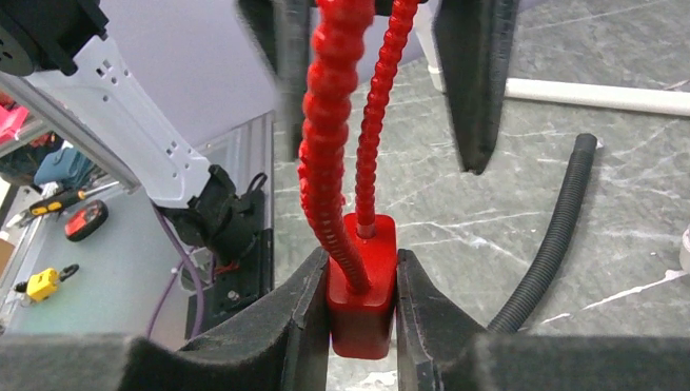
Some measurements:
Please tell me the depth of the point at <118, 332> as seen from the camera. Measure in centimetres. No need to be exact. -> 67 cm.
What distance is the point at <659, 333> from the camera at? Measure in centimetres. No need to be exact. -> 37 cm.
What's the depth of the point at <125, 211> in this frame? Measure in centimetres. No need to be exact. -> 86 cm.
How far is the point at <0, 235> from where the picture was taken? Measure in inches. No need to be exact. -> 113 in.
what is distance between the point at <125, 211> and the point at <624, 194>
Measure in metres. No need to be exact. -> 0.80 m.
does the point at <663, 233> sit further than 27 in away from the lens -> No.
